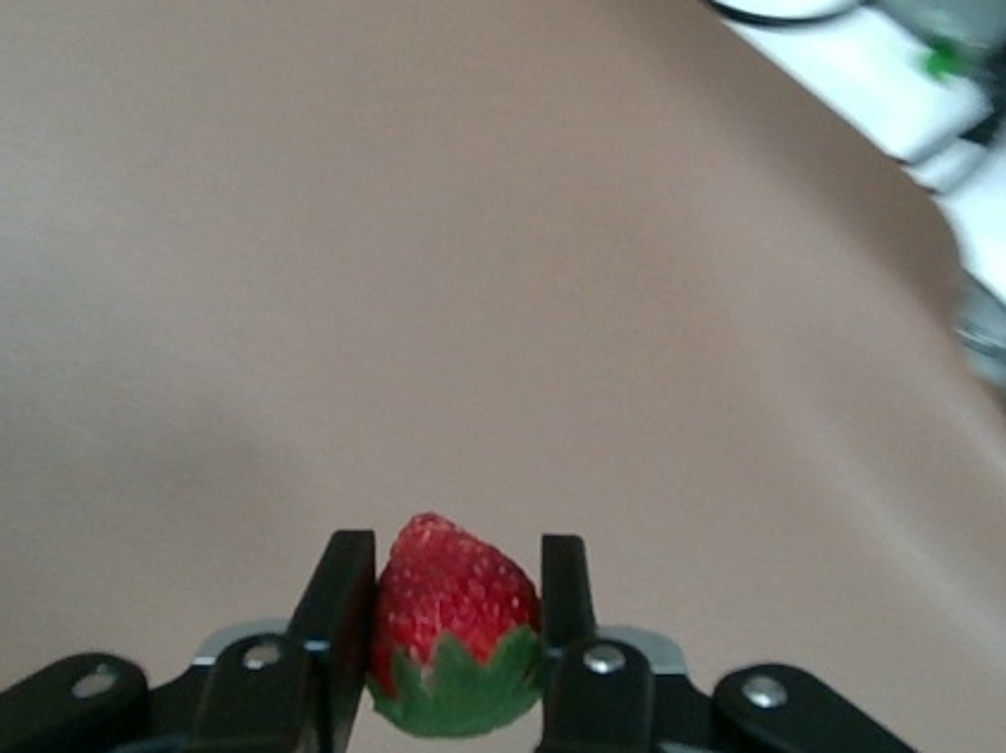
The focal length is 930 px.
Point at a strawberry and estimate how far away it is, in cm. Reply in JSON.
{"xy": [452, 629], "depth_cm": 13.6}
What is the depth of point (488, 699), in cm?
13.6
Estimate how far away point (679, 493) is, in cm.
32.1
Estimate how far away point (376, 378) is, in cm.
30.9
